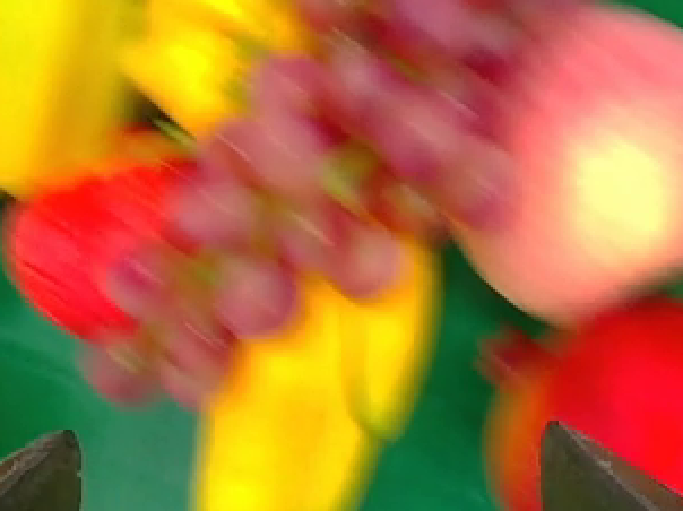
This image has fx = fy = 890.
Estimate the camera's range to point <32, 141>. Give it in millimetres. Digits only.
212
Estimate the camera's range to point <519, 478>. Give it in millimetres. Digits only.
202
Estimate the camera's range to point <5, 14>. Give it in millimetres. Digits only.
201
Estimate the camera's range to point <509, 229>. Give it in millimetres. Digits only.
198
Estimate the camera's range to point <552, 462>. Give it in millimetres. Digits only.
140
